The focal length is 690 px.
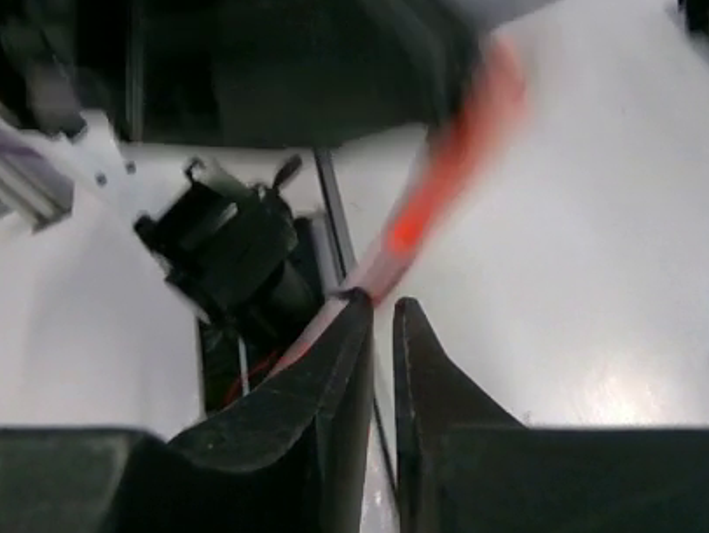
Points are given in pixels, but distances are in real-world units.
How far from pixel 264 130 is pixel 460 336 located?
349 mm

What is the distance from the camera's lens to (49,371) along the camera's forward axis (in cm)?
61.7

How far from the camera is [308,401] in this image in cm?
9.0

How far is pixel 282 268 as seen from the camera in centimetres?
47.1

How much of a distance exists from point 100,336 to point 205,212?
0.247m

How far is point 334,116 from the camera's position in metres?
0.130

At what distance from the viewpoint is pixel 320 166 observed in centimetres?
63.9

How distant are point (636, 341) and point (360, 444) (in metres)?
0.363

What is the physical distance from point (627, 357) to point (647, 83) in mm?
249

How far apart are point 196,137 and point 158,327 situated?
46.2 centimetres

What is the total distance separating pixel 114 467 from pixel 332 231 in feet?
1.808

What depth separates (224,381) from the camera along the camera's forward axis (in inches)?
20.92

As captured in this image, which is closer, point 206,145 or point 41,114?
point 206,145

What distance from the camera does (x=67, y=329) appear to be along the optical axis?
25.17 inches

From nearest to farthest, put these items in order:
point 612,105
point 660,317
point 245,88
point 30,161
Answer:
point 245,88 → point 660,317 → point 612,105 → point 30,161

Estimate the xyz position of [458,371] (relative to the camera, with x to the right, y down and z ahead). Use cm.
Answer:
(1.5, 1.5, 10.1)

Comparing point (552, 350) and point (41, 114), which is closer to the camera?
point (41, 114)

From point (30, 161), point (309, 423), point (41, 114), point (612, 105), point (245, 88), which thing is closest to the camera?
point (309, 423)

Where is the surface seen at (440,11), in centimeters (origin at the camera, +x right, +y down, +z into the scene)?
(1.6, -4.8, 12.5)

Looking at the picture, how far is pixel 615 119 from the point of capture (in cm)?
52.9

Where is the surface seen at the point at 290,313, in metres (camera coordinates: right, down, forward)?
(-0.044, 0.033, 0.493)

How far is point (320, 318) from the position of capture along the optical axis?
1.695ft
